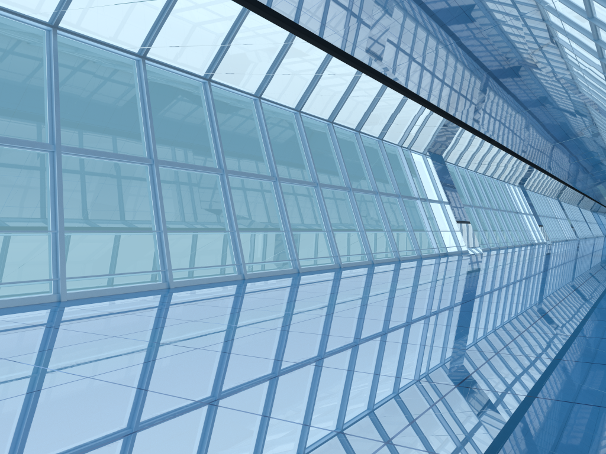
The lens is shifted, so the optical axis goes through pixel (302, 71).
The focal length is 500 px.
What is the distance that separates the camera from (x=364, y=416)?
2388 mm

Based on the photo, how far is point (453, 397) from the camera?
2.65m

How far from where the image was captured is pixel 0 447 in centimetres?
209

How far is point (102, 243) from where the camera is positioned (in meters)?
51.1

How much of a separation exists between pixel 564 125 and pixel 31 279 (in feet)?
180

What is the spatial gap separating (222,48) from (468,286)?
18.7 ft

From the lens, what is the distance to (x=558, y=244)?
35660mm

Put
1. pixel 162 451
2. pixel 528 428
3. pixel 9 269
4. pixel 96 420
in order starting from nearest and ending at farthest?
1. pixel 162 451
2. pixel 528 428
3. pixel 96 420
4. pixel 9 269

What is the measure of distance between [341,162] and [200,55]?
8268mm

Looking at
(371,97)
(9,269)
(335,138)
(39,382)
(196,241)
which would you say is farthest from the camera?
(9,269)

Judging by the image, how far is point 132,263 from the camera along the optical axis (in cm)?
4916

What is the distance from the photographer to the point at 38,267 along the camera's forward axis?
5191cm

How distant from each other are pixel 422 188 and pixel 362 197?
17298 millimetres

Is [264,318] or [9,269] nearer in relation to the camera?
[264,318]

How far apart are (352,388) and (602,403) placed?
4.16ft

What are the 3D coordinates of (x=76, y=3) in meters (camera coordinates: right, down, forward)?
(-3.30, -0.98, 7.29)

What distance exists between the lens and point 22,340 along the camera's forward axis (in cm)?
429

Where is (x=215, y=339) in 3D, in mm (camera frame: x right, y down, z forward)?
(-737, 2269, 4228)

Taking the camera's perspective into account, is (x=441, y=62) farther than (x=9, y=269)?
No

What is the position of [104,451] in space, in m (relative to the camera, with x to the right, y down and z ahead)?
(-0.81, 1.55, 2.03)

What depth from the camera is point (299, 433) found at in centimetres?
219

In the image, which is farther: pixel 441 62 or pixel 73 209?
pixel 73 209

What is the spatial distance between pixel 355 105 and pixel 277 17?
616 centimetres
